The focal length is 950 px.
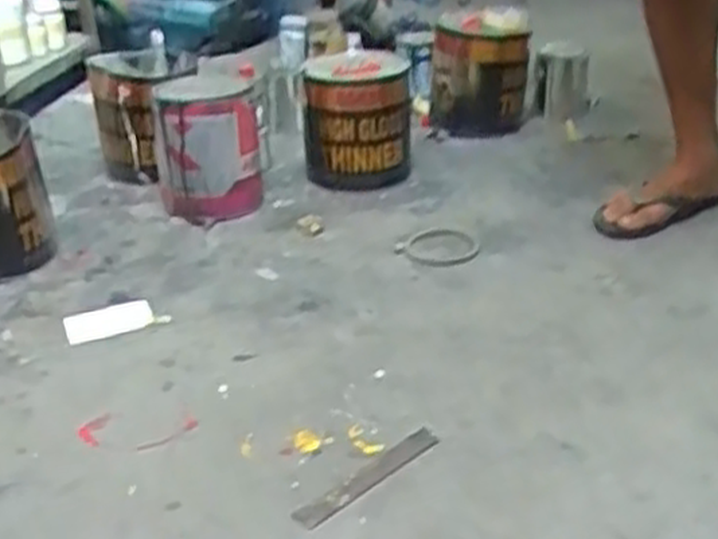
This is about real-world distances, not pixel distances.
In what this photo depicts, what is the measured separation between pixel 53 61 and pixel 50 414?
111.4 cm

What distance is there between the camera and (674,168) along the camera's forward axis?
1.376 meters

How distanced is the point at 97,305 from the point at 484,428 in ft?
1.939

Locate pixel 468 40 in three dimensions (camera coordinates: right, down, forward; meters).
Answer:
(0.196, -0.409, 1.693)

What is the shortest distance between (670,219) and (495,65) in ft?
1.606

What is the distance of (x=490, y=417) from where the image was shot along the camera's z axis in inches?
38.44

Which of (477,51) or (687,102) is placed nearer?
(687,102)

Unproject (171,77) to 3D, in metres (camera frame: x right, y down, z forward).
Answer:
(-0.318, -0.326, 1.618)

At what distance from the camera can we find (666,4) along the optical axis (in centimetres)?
128.8

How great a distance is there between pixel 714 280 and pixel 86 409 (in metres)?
0.808

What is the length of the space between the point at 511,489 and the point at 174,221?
816 millimetres

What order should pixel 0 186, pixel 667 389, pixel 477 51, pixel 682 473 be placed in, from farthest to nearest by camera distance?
pixel 477 51
pixel 0 186
pixel 667 389
pixel 682 473

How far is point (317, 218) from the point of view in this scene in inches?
56.61

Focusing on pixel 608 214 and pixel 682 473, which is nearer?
pixel 682 473

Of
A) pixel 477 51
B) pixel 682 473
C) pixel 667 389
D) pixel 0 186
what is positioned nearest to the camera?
pixel 682 473

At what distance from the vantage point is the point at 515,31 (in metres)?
1.726

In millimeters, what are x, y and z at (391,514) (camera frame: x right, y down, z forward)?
(31, 227, 880)

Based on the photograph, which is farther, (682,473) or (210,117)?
(210,117)

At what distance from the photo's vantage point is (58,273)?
4.583 ft

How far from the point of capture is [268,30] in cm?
250.6

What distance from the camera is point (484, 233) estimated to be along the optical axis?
1.377 meters

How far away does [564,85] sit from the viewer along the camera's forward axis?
183.7 centimetres

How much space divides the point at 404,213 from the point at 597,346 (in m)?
0.491
